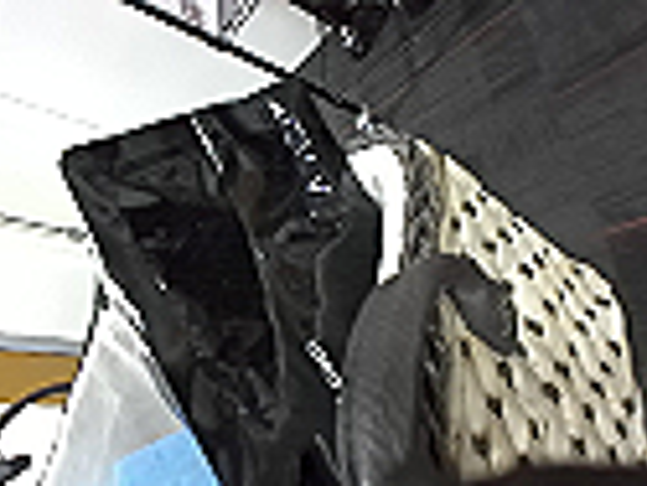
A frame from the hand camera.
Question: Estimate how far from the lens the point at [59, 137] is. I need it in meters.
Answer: 1.79 meters

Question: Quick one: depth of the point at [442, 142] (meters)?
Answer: 1.27 meters

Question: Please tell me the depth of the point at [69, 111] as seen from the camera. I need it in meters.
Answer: 1.70 meters

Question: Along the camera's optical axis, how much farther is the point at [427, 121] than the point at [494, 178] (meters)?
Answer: 0.19 meters

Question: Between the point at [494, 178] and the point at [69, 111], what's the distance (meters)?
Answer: 1.57 meters

